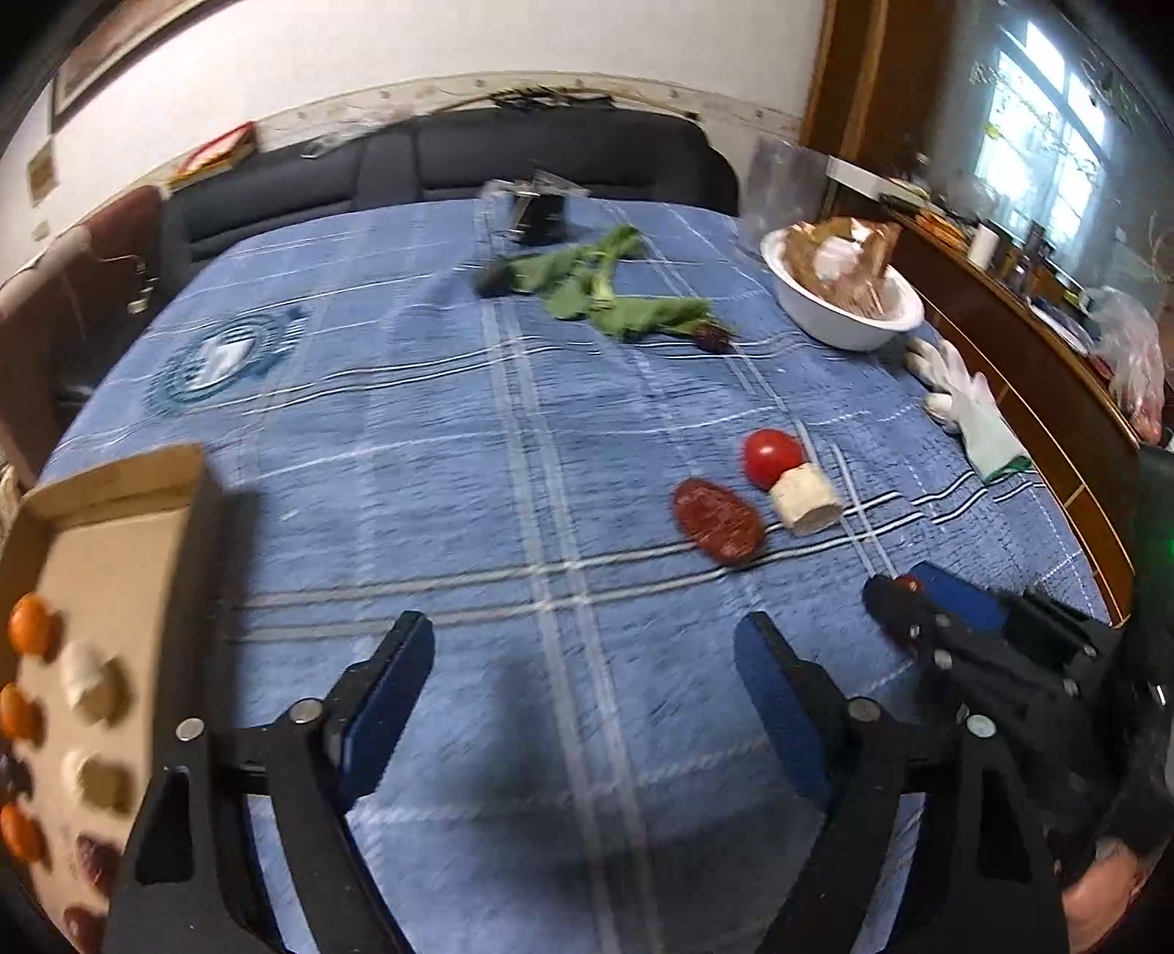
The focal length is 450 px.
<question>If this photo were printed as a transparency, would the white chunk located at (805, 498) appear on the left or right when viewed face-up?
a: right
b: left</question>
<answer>a</answer>
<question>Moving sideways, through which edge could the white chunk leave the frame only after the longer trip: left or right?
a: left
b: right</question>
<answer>a</answer>
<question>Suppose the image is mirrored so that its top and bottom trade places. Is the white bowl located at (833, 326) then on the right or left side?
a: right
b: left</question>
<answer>a</answer>
